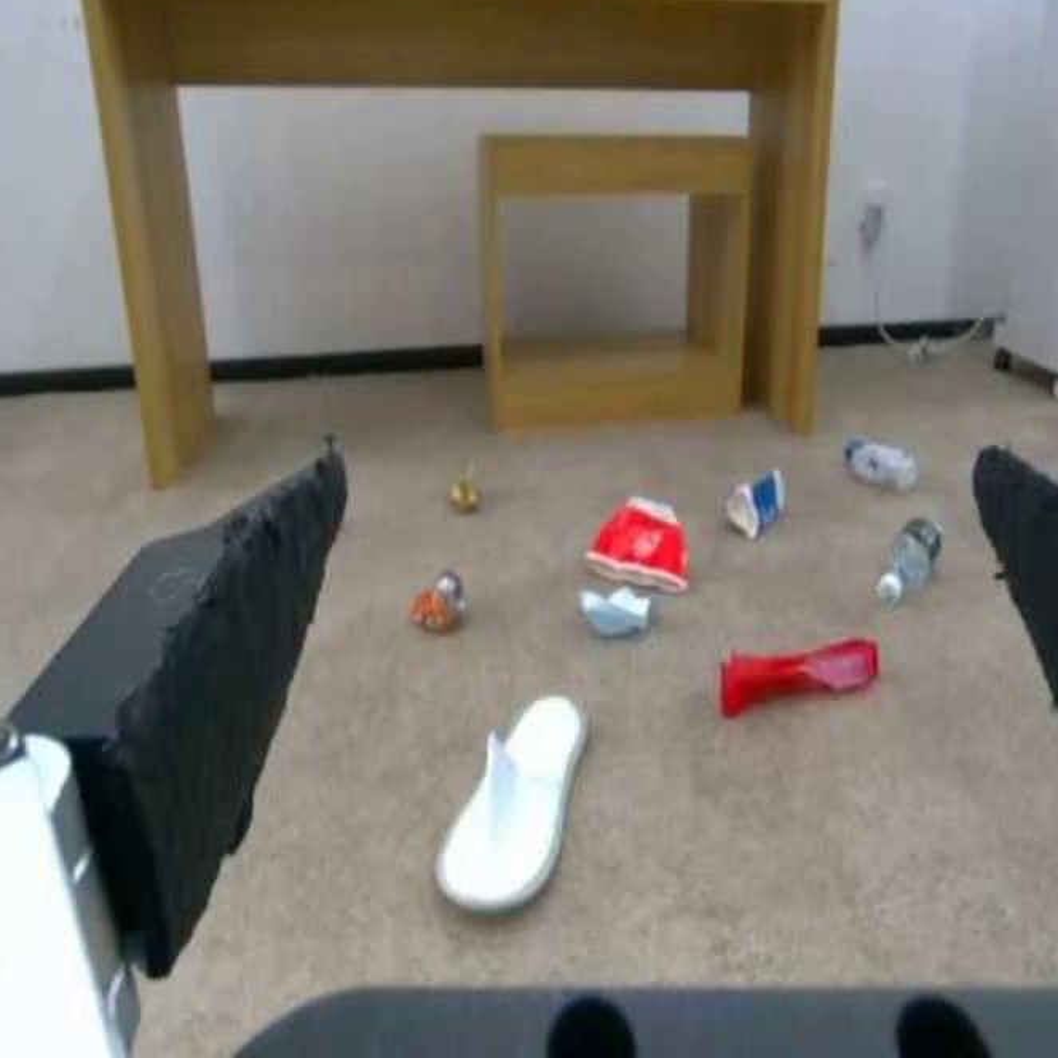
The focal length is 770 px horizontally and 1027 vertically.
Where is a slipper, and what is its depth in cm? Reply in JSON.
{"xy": [517, 805], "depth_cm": 73.7}
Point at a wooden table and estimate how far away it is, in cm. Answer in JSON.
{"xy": [457, 40], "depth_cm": 168.1}
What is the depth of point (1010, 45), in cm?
223.8
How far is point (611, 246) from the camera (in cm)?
212.2
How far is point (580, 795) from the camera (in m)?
0.80
